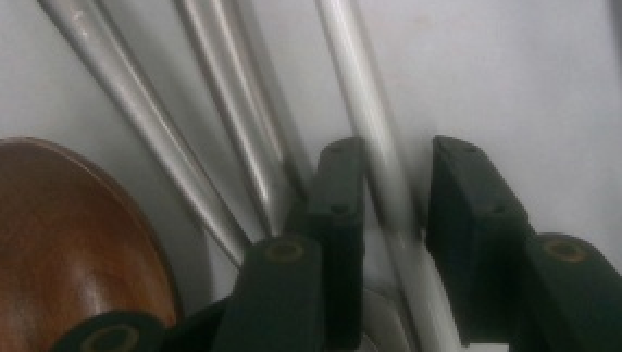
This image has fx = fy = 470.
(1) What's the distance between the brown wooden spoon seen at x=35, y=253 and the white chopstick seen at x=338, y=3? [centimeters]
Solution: roughly 7.9 centimeters
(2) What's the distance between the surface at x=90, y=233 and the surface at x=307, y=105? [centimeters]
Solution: roughly 5.1 centimeters
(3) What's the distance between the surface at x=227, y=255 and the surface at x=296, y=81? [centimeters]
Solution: roughly 4.2 centimeters
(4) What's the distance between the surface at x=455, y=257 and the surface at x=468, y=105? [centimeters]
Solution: roughly 4.4 centimeters
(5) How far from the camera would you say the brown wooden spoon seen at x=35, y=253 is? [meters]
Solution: Looks like 0.096 meters.
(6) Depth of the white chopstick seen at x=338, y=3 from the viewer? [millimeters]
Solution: Around 104 millimeters.
